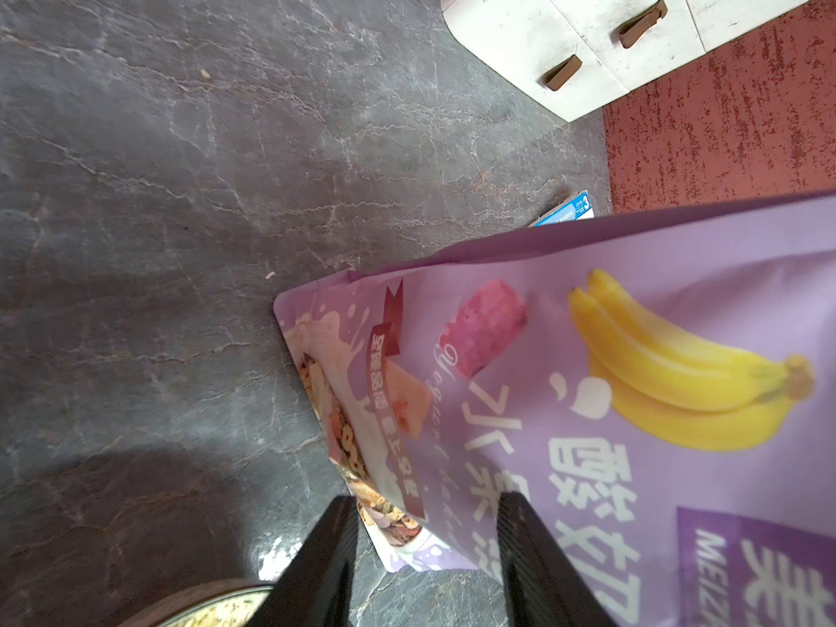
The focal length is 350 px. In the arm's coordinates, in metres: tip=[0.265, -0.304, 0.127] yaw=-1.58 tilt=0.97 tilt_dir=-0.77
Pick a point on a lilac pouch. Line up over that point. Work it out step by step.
Lilac pouch: pixel (691, 259)
Where the gripper would land: (263, 449)
Offset right in the picture ~ 0.008 m
Offset up in the picture ~ 0.054 m
Picture right, in the arm's axes = (cos(yaw), sin(yaw)) = (cos(-1.58), sin(-1.58)) = (-0.009, -1.000)
Picture up, in the arm's axes = (-sin(yaw), cos(yaw)) = (1.000, -0.009)
Move = offset right * picture right + offset up * picture up = 0.008 * (-0.009, -1.000) + 0.054 * (1.000, -0.009) = (0.054, -0.008) m
Goal = tip + move = (0.265, -0.304) + (0.054, -0.008) = (0.319, -0.312) m
Length of the move = sqrt(0.054**2 + (-0.008)**2) = 0.055 m
Lined up before the move (within 0.02 m)? 0.055 >= 0.02, so no
